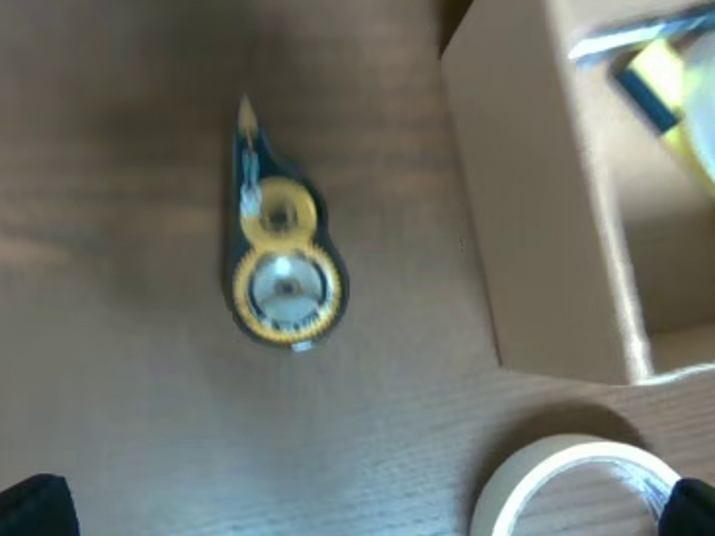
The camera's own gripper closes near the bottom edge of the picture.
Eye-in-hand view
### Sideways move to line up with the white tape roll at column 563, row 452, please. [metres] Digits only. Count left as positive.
-0.077

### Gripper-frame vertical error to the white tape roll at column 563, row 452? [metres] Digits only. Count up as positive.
-0.089

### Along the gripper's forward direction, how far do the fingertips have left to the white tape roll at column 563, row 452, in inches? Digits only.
4.6

